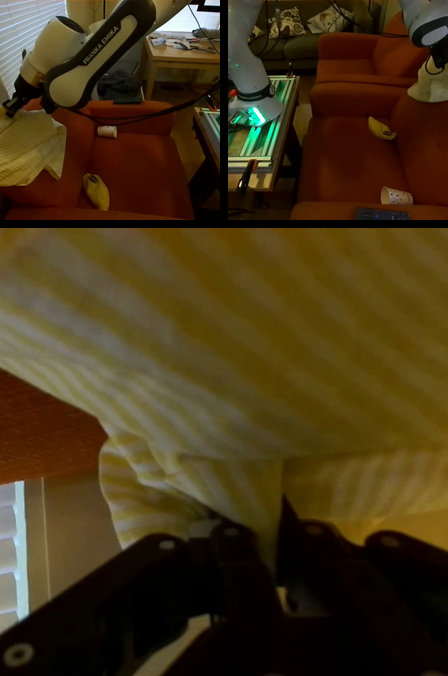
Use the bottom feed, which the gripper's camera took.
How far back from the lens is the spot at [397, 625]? 0.087 meters, roughly.
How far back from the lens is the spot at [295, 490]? 0.158 meters, roughly.
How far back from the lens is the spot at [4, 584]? 0.241 meters, roughly.
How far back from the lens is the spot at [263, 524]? 0.137 meters, roughly.
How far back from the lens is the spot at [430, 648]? 0.080 meters, roughly.
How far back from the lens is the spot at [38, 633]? 0.085 meters, roughly.
